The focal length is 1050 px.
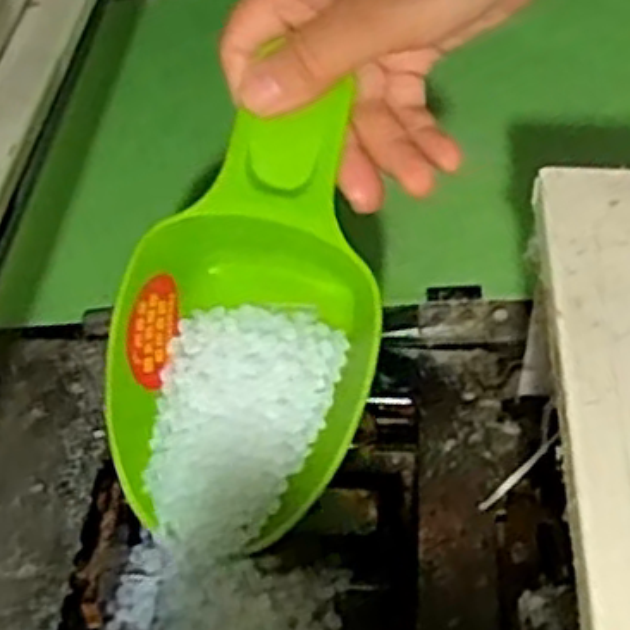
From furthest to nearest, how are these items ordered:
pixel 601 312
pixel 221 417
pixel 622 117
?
pixel 622 117 > pixel 221 417 > pixel 601 312

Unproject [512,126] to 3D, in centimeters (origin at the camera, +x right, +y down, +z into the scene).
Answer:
(10.2, -9.7, 53.7)

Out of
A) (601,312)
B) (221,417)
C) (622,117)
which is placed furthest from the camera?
(622,117)

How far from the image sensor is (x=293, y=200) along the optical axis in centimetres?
36.7

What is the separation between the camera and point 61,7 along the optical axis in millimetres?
473

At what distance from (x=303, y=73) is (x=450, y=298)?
140 millimetres

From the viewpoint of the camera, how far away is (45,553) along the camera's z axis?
1.283ft

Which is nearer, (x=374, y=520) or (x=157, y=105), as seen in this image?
(x=374, y=520)

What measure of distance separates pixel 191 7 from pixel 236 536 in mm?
405

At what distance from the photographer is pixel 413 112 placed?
376 mm

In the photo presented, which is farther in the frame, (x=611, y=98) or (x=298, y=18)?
(x=611, y=98)

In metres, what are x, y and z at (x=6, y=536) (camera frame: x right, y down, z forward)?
(-0.114, 0.082, 0.395)

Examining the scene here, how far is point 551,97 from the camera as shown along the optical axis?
1.790 feet

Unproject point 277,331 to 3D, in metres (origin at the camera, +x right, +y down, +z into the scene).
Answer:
(-0.014, 0.006, 0.402)

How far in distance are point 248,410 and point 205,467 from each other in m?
0.026

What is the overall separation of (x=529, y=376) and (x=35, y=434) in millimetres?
205

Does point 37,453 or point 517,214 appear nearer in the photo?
point 37,453

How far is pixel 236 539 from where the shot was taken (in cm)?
37.2

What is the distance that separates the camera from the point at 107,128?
57.6 centimetres

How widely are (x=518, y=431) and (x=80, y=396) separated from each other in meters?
0.179

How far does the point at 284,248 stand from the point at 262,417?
0.208ft

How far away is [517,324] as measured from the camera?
1.484 feet

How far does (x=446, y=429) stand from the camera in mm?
423
